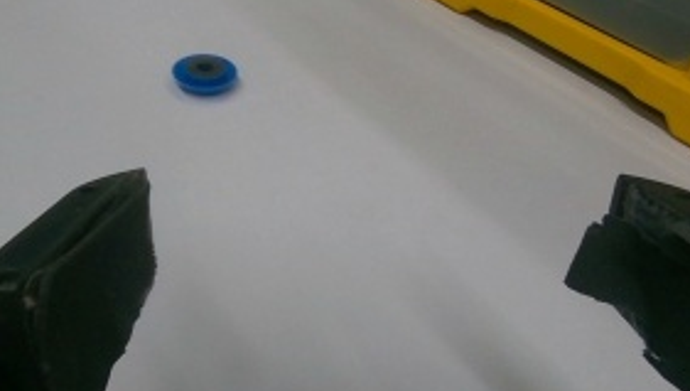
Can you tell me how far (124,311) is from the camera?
81 mm

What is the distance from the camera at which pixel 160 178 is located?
196 mm

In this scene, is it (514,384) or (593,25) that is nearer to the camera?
(514,384)

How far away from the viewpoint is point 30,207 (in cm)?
17.6

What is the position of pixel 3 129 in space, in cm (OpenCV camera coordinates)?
(-13.4, -2.6, 20.1)

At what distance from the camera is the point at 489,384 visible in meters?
0.16

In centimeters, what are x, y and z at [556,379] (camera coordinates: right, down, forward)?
(6.2, 5.4, 16.3)

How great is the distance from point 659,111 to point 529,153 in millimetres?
96

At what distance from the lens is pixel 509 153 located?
0.786 feet

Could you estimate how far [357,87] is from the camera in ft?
0.85

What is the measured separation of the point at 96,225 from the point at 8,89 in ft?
0.61

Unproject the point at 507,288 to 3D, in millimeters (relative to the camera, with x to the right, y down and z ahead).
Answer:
(55, 31, 185)

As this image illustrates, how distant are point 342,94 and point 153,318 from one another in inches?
5.48

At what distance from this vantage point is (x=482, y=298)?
0.18 meters

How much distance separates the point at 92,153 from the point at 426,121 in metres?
0.14

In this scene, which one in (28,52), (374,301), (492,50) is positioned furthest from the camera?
(492,50)

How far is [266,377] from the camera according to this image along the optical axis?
0.490 ft

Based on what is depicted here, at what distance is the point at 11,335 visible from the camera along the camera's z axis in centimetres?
6.0

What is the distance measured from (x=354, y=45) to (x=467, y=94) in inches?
2.63

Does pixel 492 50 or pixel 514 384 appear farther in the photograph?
pixel 492 50

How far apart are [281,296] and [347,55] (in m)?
0.15

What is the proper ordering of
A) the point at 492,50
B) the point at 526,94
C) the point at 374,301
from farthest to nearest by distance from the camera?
the point at 492,50, the point at 526,94, the point at 374,301
